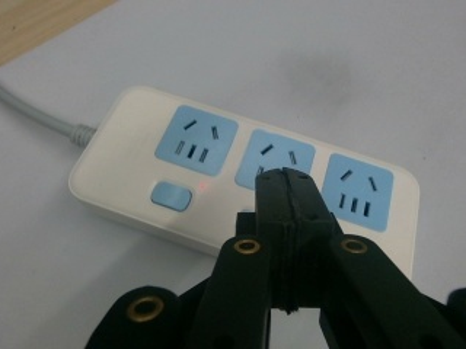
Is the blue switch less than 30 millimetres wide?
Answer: Yes
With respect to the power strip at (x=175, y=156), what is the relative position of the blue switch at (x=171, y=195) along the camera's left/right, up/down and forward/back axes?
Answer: 0 millimetres left, 19 millimetres down, 8 millimetres back
